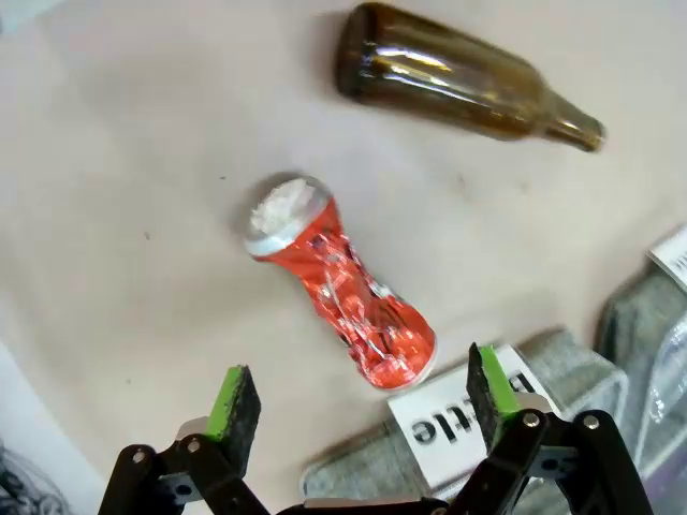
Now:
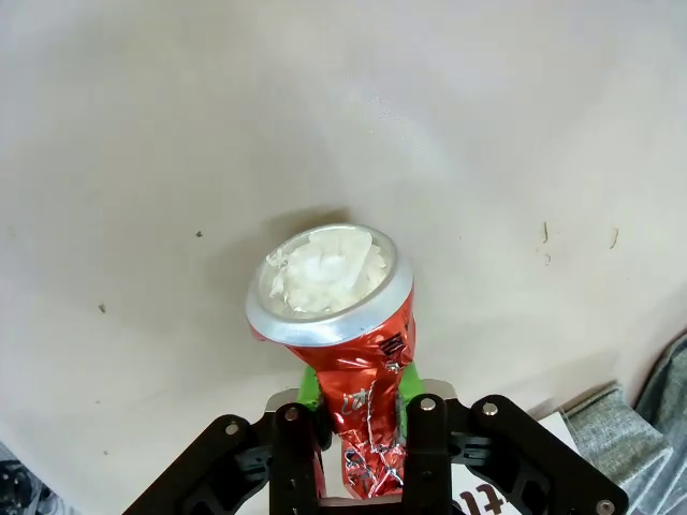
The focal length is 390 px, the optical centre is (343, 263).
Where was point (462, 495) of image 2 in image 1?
[434, 416]
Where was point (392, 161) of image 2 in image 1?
[344, 131]
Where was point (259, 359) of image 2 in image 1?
[258, 281]
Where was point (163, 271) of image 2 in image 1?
[192, 209]
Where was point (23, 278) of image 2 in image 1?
[81, 218]
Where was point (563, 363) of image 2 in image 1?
[504, 300]
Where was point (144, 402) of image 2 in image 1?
[166, 326]
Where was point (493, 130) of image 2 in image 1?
hidden
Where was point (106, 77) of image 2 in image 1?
[161, 77]
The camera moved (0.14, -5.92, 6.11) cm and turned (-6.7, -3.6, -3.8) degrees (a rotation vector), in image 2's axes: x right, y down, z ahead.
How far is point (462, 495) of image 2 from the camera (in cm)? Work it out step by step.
Same point in image 1: (434, 416)
Lens distortion: too large to triangulate
Depth ≈ 20.5 cm
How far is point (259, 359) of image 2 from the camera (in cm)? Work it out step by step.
Same point in image 1: (258, 281)
Lens distortion: small
Corrected for the turn = (258, 281) rotated by (6.7, 3.6, 3.8) degrees = (284, 231)
Shift in y = 231 − 359 = -128 px
Pixels from centre = 231 − 263 = -32 px
Depth = (focal length × move down − pixels from centre × move ahead) / shift = (390 × (-5.92) − (-32) × 6.11) / (-128) = (-2308.8 − (-195.52)) / (-128) = -2113.28 / (-128) = 16.5 cm
